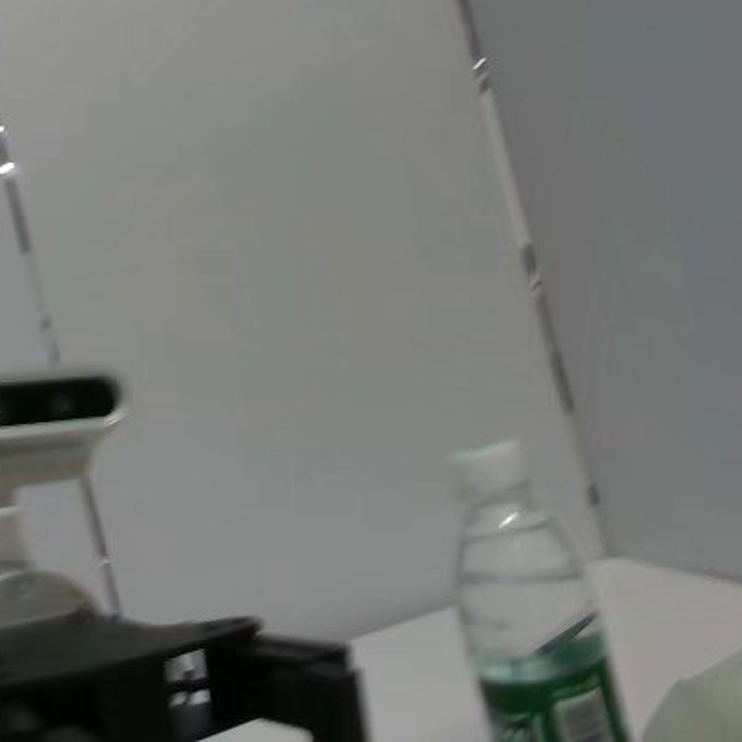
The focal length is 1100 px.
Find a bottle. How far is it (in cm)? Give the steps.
Location: (534, 633)
Edges: (460, 616), (588, 586)
Span in pixels = √((588 − 460)² + (616 − 586)²) = 131 px
Real span ≈ 5.7 cm
Depth = focal length × real span / span in pixels = 1100 × 5.7 / 131 = 47.9 cm
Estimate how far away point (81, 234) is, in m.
0.865
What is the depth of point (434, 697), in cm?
71.0
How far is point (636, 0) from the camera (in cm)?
74.9
